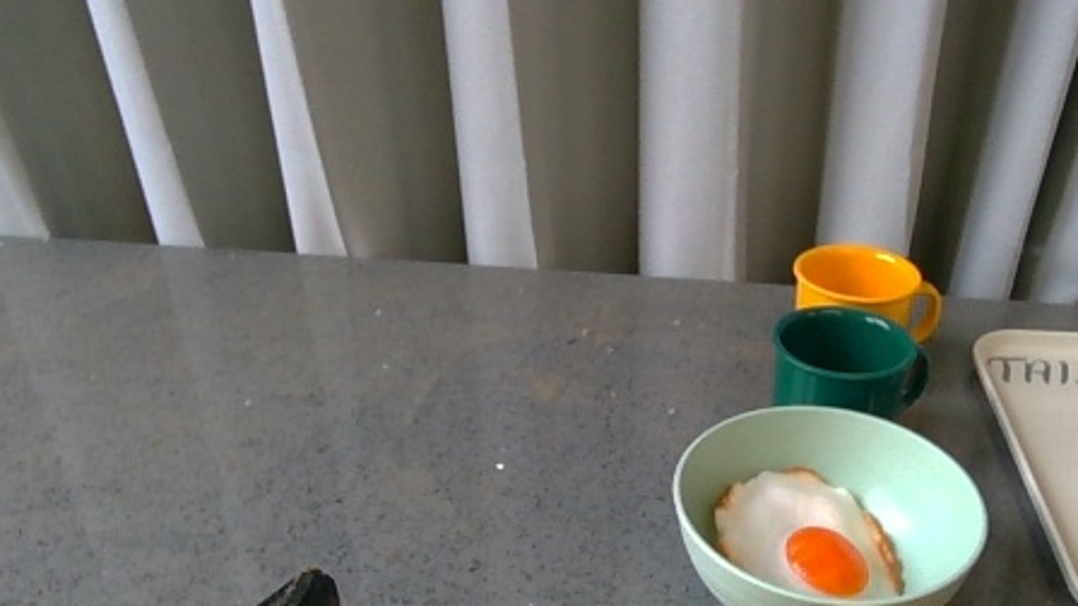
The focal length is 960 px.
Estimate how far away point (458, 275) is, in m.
0.709
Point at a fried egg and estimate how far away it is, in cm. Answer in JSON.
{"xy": [795, 532], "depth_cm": 41.8}
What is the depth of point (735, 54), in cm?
59.7
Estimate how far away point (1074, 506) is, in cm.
48.2
